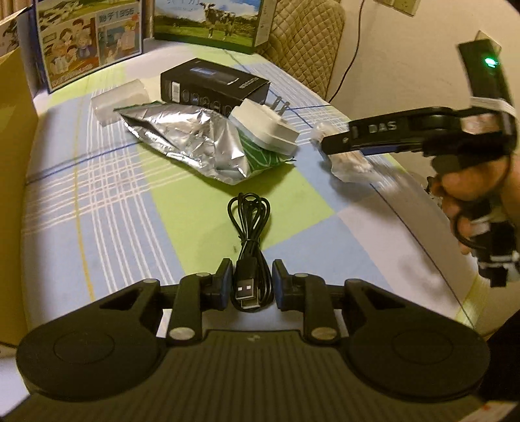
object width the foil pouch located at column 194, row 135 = 5.8 centimetres.
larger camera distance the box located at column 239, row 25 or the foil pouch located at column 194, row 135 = The box.
